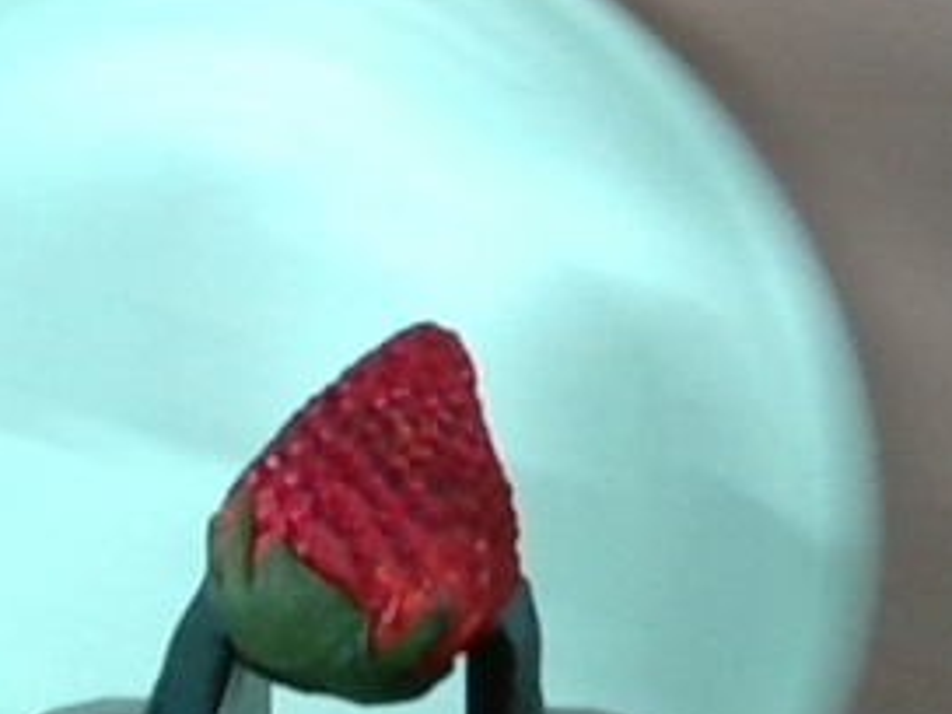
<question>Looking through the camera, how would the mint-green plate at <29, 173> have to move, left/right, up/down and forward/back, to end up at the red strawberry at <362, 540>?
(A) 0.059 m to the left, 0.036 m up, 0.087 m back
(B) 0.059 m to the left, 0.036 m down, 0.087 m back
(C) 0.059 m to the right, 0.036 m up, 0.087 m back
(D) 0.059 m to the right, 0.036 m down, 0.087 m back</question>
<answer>(D) 0.059 m to the right, 0.036 m down, 0.087 m back</answer>
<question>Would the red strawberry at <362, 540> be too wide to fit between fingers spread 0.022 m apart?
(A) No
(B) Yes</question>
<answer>(B) Yes</answer>
